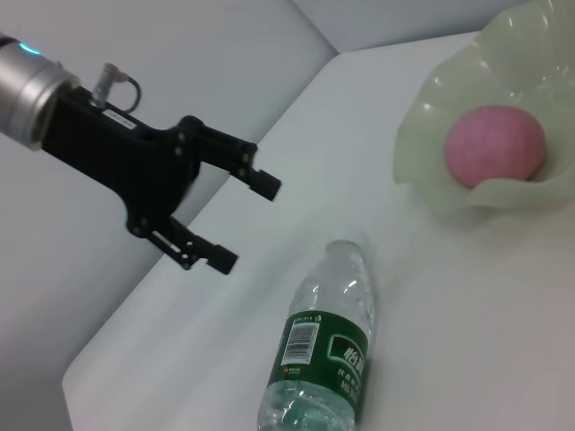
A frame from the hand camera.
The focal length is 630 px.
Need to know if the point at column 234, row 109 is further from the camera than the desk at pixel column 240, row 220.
Yes.
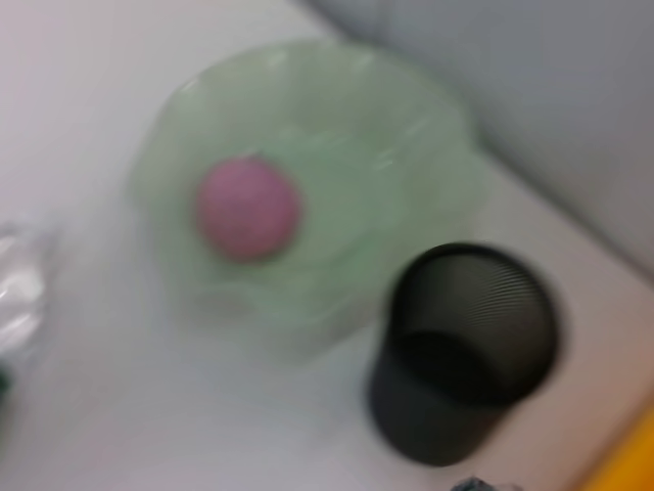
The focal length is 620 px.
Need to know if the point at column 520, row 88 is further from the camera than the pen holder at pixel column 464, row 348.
Yes.
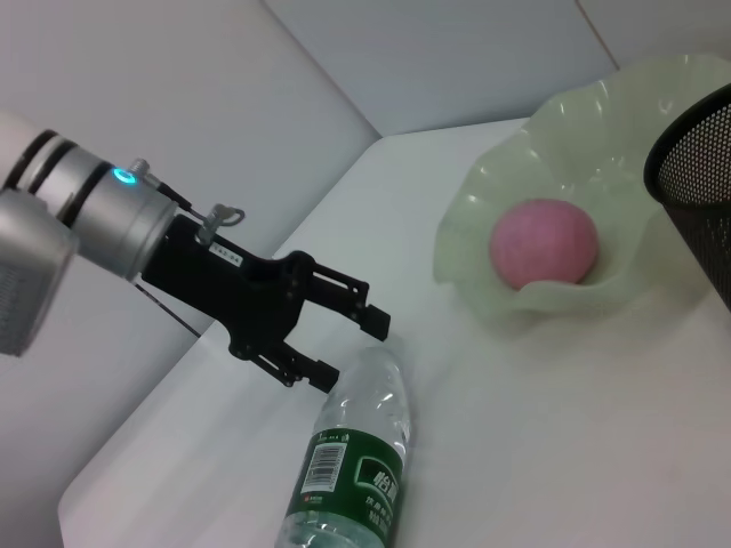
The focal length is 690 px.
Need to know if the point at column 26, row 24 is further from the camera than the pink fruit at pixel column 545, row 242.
Yes.
